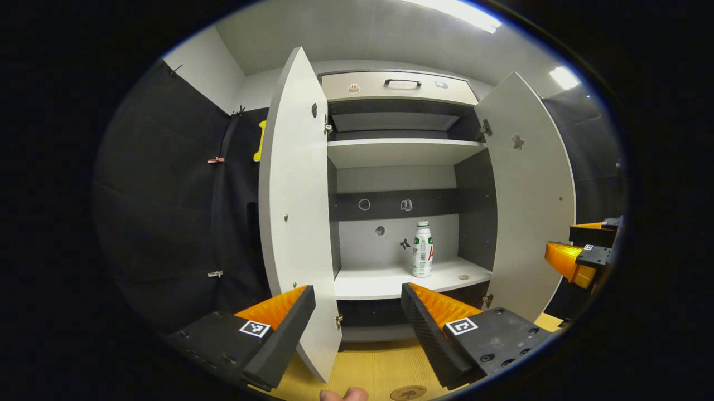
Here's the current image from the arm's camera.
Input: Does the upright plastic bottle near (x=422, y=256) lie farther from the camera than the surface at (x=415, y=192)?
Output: no
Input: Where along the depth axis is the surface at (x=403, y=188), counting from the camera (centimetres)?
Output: approx. 69.0 centimetres
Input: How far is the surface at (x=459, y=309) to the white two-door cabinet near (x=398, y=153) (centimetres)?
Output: approx. 53.3 centimetres
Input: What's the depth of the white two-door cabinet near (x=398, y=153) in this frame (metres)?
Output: approx. 0.541 metres
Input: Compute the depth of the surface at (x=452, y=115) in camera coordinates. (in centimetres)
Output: approx. 50.6 centimetres
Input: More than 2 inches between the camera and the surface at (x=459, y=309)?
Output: yes
